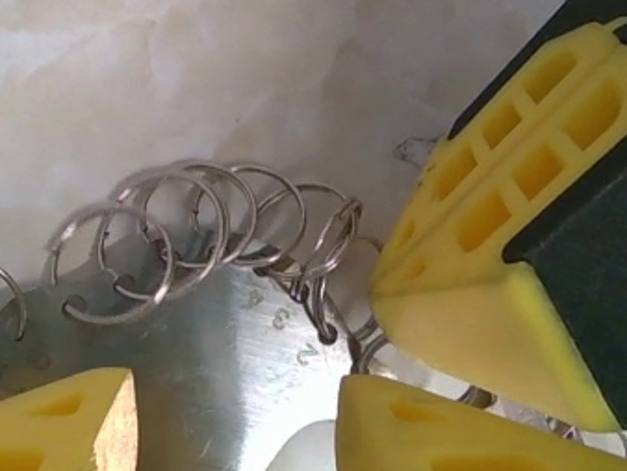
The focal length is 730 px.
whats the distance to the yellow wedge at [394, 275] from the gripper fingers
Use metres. Around 0.046 metres, I'd say.
